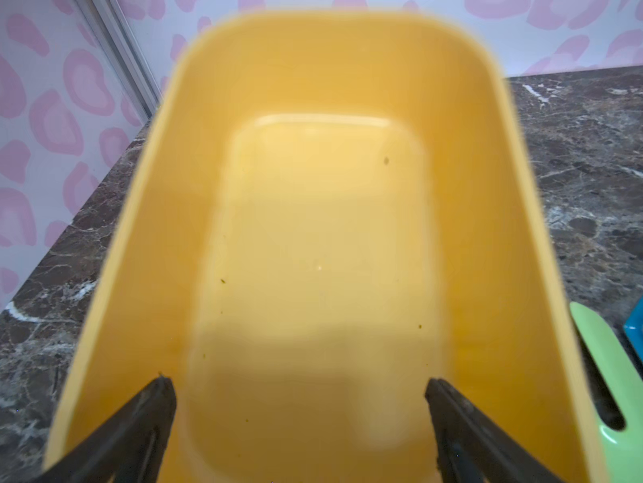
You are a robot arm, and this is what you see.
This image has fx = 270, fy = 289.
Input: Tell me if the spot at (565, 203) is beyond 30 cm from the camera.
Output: No.
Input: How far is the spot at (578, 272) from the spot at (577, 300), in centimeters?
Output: ~2.1 cm
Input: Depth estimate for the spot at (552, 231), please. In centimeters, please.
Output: I'd say 20.9 cm.
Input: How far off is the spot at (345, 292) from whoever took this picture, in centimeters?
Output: About 16.9 cm from the camera.
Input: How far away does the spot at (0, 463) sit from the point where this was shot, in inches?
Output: It's 5.3 in away.
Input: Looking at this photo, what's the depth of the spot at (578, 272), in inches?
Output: The camera is 7.5 in from the spot at (578, 272).
